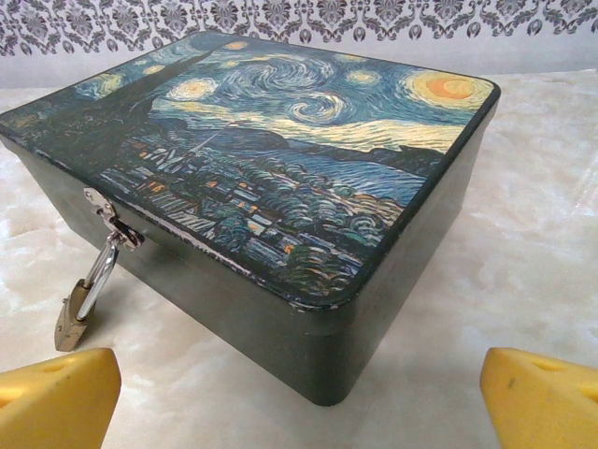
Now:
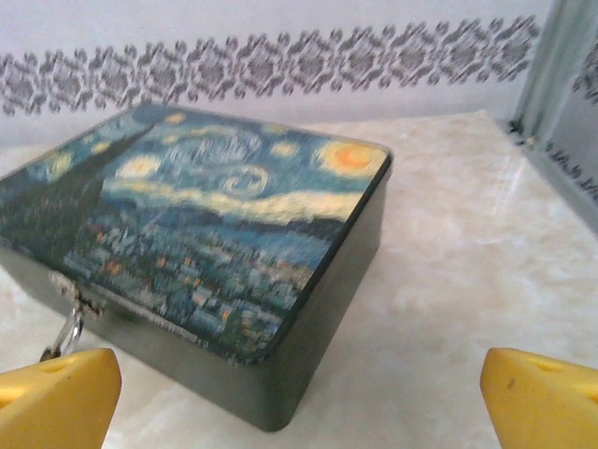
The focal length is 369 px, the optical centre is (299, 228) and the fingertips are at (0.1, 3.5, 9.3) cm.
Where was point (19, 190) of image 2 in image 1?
[63, 107]
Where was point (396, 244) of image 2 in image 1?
[482, 208]
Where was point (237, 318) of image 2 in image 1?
[304, 254]
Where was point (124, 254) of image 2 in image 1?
[169, 175]
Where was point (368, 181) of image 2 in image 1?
[471, 114]
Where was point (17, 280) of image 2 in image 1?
[61, 209]
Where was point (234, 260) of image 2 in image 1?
[300, 189]
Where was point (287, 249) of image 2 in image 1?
[368, 181]
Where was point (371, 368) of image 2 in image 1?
[449, 346]
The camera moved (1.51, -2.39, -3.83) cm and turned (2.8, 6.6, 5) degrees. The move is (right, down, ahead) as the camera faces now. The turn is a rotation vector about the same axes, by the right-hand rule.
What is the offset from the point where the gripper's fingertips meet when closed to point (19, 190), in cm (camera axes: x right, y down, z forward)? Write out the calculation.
Match in image 1: (63, 107)
Lens distortion: small
With the camera's turn undone = (63, 107) rotated by (-2.8, -6.6, -5) degrees = (-8, 141)
Parallax in y = 141 - 190 = -49 px
Pixels from centre = 141 - 228 = -87 px
Depth = (focal length * move down - pixels from centre * move ahead) / parallax = (369 * (-2.39) - (-87) * (-3.83)) / (-49) = (-881.91 - 333.21) / (-49) = -1215.12 / (-49) = 24.8 cm
Right of the camera: about -19.1 cm
Down from the camera: about -2.6 cm
From the fingertips = (right, down, depth) - fingertips = (-19.1, -2.6, 24.8) - (0.1, 3.5, 9.3) = (-19.2, -6.1, 15.5) cm
Between the fingers? no
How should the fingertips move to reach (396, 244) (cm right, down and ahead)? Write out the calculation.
Match in image 1: (482, 208)
Lens distortion: small
With the camera's turn undone = (482, 208) rotated by (-2.8, -6.6, -5) degrees = (430, 213)
Parallax in x = 430 - 396 = 34 px
Pixels from centre = 430 - 299 = 131 px
Depth = (focal length * move right - pixels from centre * move ahead) / parallax = (369 * 1.51 - 131 * (-3.83)) / 34 = (557.19 - (-501.73)) / 34 = 1058.92 / 34 = 31.1 cm
Right of the camera = (x - centre x) * depth / focal length = (396 - 299) * 31.1 / 369 = 8.2 cm
Down from the camera = (y - centre y) * depth / focal length = (244 - 228) * 31.1 / 369 = 1.3 cm
From the fingertips = (right, down, depth) - fingertips = (8.2, 1.3, 31.1) - (0.1, 3.5, 9.3) = (8.1, -2.2, 21.8) cm
Between the fingers? no
